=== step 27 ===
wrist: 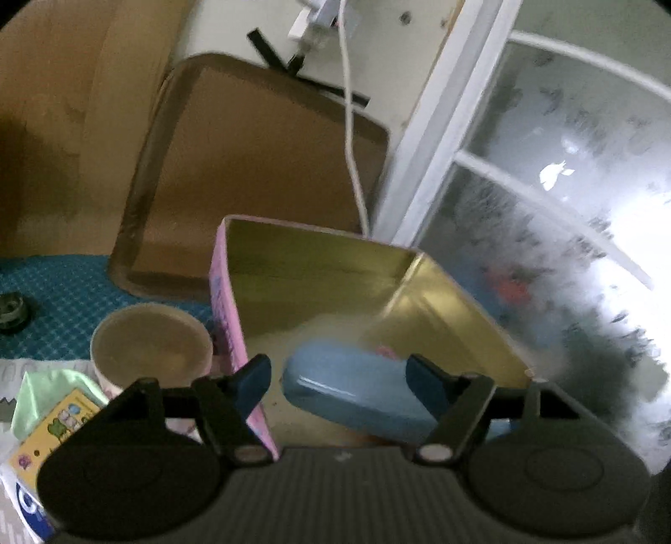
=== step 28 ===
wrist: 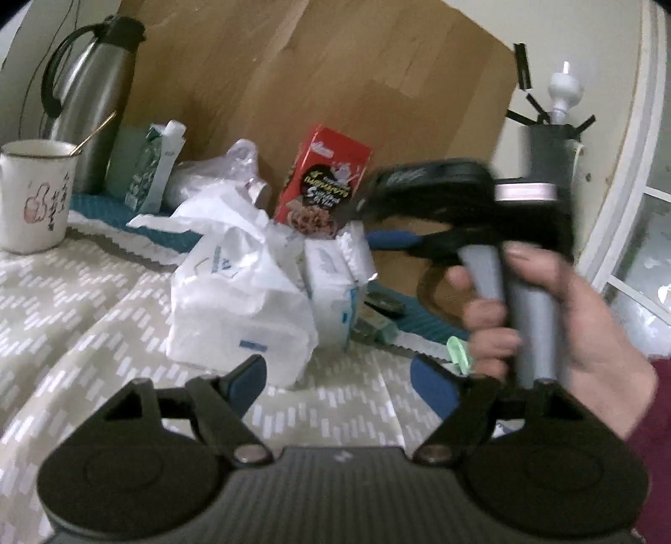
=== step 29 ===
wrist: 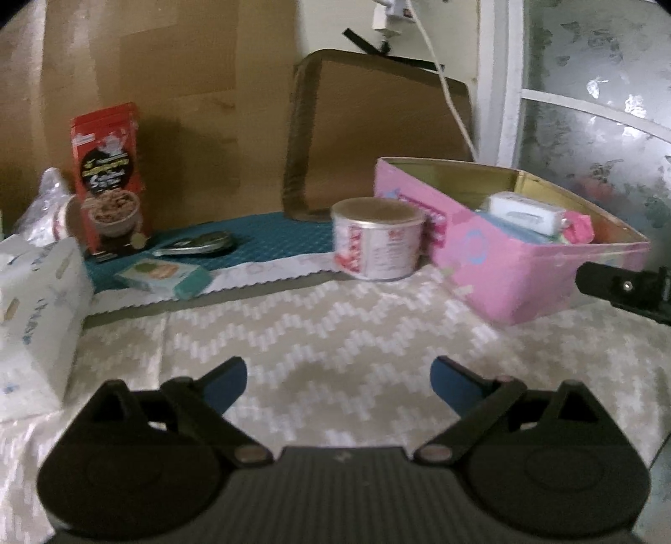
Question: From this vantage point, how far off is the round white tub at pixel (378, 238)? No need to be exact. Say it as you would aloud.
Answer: twenty-five centimetres

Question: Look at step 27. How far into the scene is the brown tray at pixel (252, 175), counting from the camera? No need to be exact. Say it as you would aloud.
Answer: thirty-seven centimetres

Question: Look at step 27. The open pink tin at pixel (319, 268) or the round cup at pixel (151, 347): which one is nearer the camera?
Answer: the round cup

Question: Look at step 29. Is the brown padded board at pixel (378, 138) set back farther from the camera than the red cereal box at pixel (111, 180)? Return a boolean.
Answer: true

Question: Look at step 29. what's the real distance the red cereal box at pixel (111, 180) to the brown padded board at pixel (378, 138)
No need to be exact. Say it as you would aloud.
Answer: forty centimetres

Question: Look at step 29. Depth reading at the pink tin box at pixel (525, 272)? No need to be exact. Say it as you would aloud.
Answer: twenty centimetres

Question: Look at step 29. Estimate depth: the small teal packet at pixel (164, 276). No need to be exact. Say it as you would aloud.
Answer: twenty-five centimetres

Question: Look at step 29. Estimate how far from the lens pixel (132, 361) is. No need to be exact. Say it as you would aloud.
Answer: seventeen centimetres

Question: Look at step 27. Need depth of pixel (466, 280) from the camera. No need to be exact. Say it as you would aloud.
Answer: forty-nine centimetres

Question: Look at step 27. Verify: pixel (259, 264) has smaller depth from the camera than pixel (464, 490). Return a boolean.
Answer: false

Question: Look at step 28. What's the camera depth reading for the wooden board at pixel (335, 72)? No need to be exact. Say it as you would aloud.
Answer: forty centimetres

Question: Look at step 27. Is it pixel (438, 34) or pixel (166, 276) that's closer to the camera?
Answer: pixel (166, 276)

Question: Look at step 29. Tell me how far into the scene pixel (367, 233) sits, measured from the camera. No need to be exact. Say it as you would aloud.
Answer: twenty-five centimetres

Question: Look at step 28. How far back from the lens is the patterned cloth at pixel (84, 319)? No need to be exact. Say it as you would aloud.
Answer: fourteen centimetres

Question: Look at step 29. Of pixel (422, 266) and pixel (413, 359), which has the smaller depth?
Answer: pixel (413, 359)

